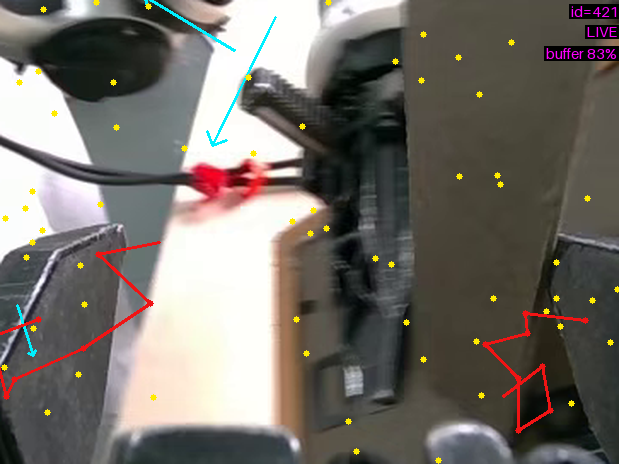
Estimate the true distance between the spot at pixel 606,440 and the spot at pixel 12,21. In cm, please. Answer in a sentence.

I get 28.4cm.

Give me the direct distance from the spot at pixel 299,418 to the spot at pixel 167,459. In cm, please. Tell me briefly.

Looks like 21.8cm.

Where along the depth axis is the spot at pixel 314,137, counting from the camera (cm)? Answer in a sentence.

That's 19.8cm.

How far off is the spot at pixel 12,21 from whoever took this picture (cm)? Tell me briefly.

Around 28.5cm.

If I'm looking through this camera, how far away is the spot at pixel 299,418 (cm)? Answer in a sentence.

I'd estimate 26.3cm.

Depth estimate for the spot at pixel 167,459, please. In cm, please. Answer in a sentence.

It's roughly 5.2cm from the lens.

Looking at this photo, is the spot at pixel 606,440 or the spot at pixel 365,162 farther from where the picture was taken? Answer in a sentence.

The spot at pixel 365,162 is farther.

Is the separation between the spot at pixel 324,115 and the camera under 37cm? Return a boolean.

true

